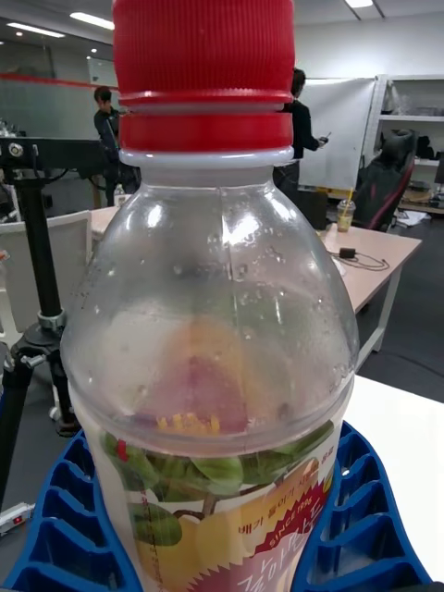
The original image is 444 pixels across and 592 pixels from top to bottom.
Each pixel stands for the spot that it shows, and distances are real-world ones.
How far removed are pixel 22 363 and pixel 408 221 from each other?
5.588 metres

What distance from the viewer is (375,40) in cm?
548.4

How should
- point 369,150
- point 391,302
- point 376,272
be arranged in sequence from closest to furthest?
point 376,272 < point 391,302 < point 369,150

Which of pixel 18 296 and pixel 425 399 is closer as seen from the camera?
pixel 425 399

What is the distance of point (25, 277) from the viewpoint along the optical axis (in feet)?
4.960

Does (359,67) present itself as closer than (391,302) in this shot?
No

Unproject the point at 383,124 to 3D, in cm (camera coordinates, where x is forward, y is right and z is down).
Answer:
(552.3, 250.4, -266.4)

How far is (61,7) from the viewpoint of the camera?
5.736 meters

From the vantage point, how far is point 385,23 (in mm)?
5364

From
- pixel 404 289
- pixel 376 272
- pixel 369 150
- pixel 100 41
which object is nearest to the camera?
pixel 376 272

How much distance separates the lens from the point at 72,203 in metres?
5.567

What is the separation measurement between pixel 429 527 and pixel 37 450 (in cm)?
164.6

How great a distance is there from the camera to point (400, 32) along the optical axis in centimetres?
529.8

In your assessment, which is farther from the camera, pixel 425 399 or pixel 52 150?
pixel 425 399

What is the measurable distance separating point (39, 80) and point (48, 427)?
6.897 m

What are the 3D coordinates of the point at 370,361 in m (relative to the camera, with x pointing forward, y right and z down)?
(2.239, 0.930, 0.392)

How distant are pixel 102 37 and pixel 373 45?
4.841m

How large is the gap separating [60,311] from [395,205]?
2.433 m

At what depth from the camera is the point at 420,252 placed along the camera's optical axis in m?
4.068

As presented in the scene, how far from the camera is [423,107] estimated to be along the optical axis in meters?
5.215

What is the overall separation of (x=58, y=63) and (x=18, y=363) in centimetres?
780.4

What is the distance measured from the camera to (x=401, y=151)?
2.411m

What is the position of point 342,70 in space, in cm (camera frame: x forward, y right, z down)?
(580.0, 197.6, -366.6)
